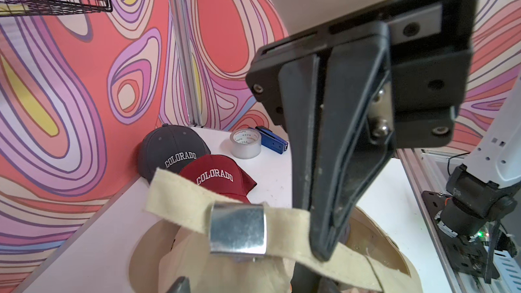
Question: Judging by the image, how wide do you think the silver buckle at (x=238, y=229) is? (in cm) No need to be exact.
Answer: Looks like 2 cm.

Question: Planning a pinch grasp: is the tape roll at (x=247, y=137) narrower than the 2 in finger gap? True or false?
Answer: False.

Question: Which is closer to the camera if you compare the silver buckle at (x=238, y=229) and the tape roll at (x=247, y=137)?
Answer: The silver buckle, by the look of it.

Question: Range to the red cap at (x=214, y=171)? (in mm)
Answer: The camera is 466 mm from the red cap at (x=214, y=171).

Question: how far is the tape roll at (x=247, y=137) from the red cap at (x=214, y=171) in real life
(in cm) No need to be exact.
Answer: Looks like 25 cm.

